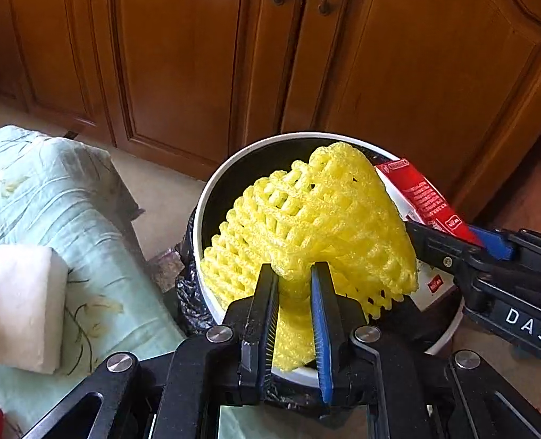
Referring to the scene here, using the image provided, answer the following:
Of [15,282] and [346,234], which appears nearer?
[346,234]

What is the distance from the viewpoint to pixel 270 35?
0.465 meters

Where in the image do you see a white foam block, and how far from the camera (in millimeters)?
(26,313), 151 millimeters

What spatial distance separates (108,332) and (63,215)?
10.4 cm

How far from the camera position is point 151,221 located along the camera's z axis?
0.768m

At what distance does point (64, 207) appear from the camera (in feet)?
0.739

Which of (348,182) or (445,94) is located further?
(445,94)

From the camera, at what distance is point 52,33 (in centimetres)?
59.2

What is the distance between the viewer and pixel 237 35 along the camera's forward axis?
1.596ft

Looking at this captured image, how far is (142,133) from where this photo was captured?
767 millimetres

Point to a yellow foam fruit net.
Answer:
[312, 223]

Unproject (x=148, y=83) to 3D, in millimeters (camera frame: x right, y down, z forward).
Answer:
(-268, -288, 631)

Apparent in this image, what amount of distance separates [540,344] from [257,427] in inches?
6.20

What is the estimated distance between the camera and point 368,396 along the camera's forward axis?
6.6 centimetres

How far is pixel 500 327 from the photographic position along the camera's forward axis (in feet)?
0.303

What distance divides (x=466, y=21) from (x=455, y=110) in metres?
0.155

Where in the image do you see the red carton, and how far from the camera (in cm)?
[429, 202], 18.1 cm

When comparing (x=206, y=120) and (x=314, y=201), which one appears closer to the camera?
(x=314, y=201)

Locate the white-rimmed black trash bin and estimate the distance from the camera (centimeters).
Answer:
(211, 191), 22.3 centimeters

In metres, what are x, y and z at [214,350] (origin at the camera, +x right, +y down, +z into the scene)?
(-0.014, 0.032, 0.075)

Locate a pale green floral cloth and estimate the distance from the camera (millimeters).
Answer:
[14,191], 226 millimeters

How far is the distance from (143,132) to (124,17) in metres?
0.309
